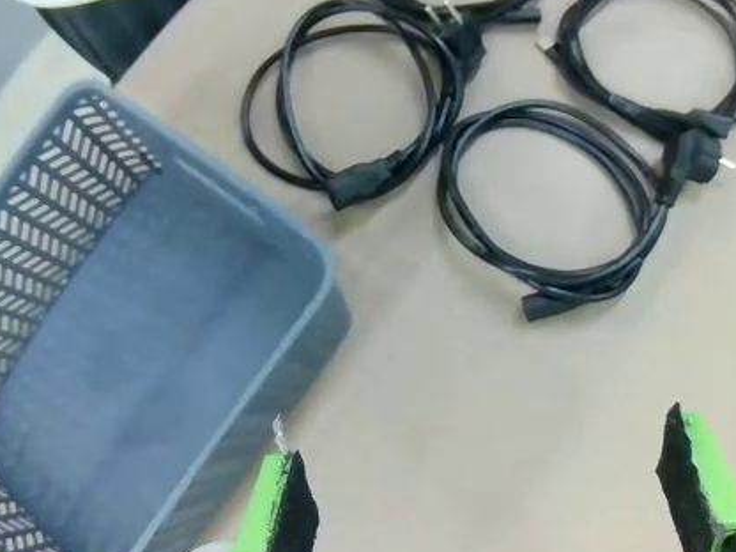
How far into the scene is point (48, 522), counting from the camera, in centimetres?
About 43.2 cm.
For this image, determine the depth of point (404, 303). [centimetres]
43.7 cm from the camera.
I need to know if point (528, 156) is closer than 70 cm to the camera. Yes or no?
yes
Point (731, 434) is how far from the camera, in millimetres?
Maybe 384 mm.
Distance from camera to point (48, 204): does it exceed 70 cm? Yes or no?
no
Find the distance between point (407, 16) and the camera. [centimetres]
About 45.9 cm.
